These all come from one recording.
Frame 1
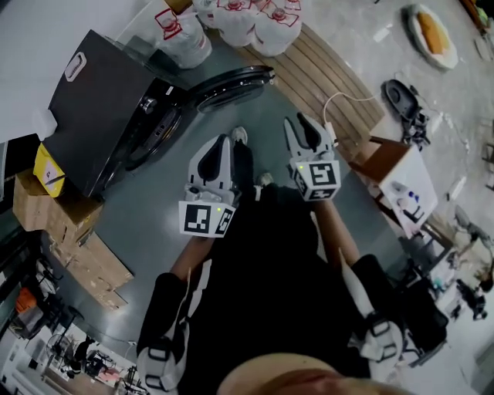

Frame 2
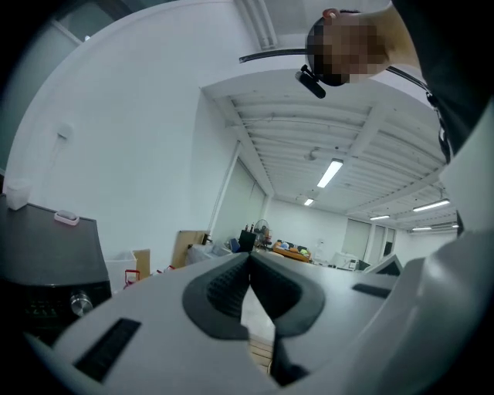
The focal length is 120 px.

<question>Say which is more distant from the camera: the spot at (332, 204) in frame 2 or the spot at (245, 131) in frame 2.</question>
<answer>The spot at (332, 204) in frame 2</answer>
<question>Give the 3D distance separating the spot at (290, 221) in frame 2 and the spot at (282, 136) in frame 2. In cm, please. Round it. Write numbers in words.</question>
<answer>Four hundred sixty-four centimetres</answer>
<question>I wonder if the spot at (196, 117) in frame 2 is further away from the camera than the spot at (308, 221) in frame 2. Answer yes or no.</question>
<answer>No</answer>
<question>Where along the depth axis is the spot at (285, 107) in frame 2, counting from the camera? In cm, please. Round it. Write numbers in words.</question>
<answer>One hundred thirty-two centimetres</answer>
